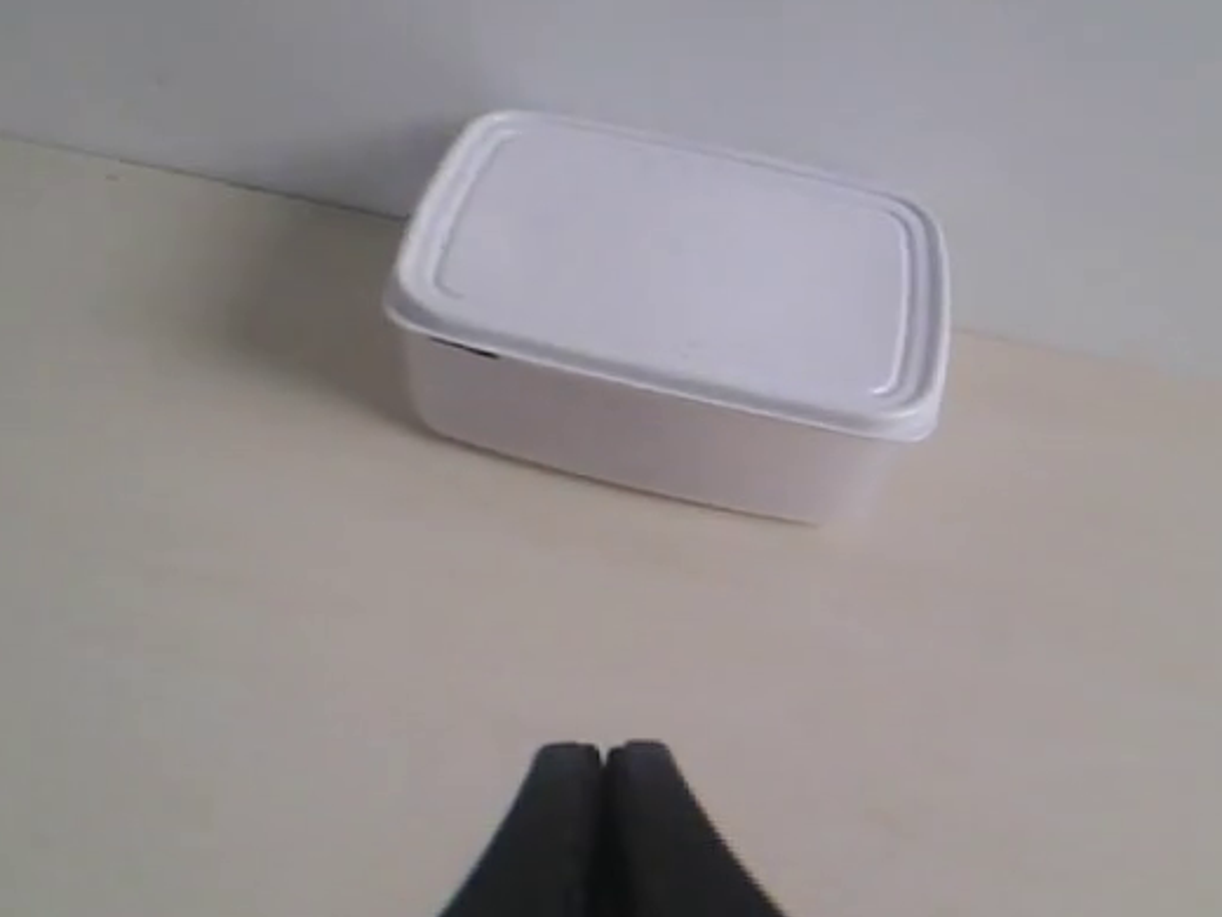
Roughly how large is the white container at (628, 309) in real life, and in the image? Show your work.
Actual size ≈ 19.2 cm
Edges: (400, 257), (943, 378)
Size in the image = √((943 − 400)² + (378 − 257)²) = 556 px
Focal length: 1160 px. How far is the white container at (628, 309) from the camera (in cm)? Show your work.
Depth = focal length × actual size ÷ size in the image = 1160 × 19.2 ÷ 556 = 40.1 cm
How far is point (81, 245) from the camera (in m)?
0.504
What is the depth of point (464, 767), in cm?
35.3
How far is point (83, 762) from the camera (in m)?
0.345
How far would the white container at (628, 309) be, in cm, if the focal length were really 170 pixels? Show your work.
Depth = focal length × actual size ÷ size in the image = 170 × 19.2 ÷ 556 = 5.9 cm
